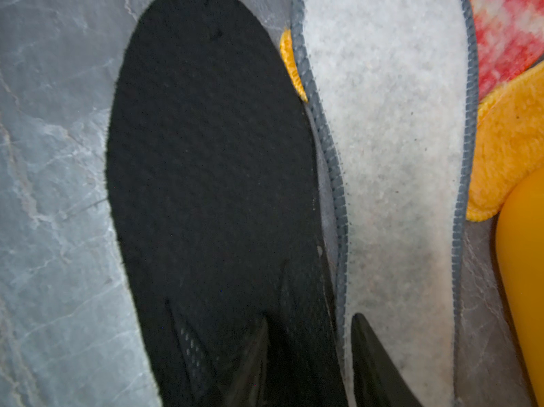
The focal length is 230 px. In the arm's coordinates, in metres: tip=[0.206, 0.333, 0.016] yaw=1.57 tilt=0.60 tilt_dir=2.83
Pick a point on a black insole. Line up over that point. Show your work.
Black insole: pixel (212, 164)
Going straight down, the gripper lands at: (306, 331)
Error right in the picture ≈ -0.040 m
Error up in the picture ≈ 0.063 m
Picture right, in the arm's axes = (cos(yaw), sin(yaw)) = (cos(1.57), sin(1.57)) = (0.001, 1.000)
Picture up, in the arm's axes = (-sin(yaw), cos(yaw)) = (-1.000, 0.001)
Move = error right × picture right + error up × picture up = -0.040 × (0.001, 1.000) + 0.063 × (-1.000, 0.001) = (-0.063, -0.040) m
New position = tip + move = (0.206, 0.333) + (-0.063, -0.040) = (0.143, 0.293) m
Distance to move = √((-0.063)² + (-0.040)²) = 0.075 m
Already lined up (within 0.02 m)? 0.075 ≥ 0.02, so no
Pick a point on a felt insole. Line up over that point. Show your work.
Felt insole: pixel (386, 59)
Going straight down, the gripper lands at: (306, 331)
Error right in the picture ≈ 0.031 m
Error up in the picture ≈ 0.107 m
Picture right, in the arm's axes = (cos(yaw), sin(yaw)) = (cos(1.57), sin(1.57)) = (0.001, 1.000)
Picture up, in the arm's axes = (-sin(yaw), cos(yaw)) = (-1.000, 0.001)
Move = error right × picture right + error up × picture up = 0.031 × (0.001, 1.000) + 0.107 × (-1.000, 0.001) = (-0.107, 0.031) m
New position = tip + move = (0.206, 0.333) + (-0.107, 0.031) = (0.099, 0.364) m
Distance to move = √((-0.107)² + 0.031²) = 0.111 m
Already lined up (within 0.02 m)? 0.111 ≥ 0.02, so no
